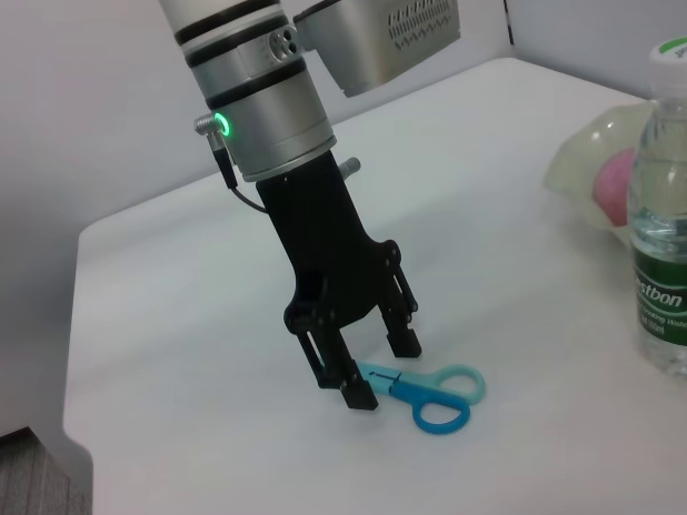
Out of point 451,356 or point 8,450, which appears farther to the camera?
point 8,450

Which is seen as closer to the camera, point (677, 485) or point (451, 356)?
point (677, 485)

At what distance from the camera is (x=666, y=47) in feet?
0.985

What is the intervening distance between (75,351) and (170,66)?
34.9cm

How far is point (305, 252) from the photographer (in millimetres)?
370

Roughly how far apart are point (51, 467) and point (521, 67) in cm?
147.0

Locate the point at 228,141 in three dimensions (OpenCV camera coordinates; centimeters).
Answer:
(-6.0, -6.1, 35.2)

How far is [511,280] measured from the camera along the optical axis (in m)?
0.489

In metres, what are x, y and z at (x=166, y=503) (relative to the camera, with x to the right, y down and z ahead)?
(-0.106, 0.147, 0.405)

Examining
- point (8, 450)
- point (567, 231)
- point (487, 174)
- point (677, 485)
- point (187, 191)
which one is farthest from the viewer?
point (8, 450)

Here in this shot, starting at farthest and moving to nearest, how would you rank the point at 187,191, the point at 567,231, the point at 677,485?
the point at 187,191, the point at 567,231, the point at 677,485

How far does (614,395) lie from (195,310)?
0.348 m

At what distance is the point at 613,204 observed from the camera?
45.6cm

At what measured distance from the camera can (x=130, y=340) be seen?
573 millimetres

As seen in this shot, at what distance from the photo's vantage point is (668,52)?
29.6 centimetres

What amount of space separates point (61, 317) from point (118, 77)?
316 millimetres

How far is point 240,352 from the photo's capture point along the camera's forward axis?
511 millimetres

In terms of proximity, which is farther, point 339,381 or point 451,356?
point 451,356

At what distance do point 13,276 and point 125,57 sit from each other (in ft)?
0.974

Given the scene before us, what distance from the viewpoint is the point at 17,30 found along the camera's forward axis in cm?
69.4

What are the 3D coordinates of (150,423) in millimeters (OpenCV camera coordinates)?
(-134, 116, 473)

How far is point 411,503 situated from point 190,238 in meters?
0.433

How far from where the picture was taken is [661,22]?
0.611 m
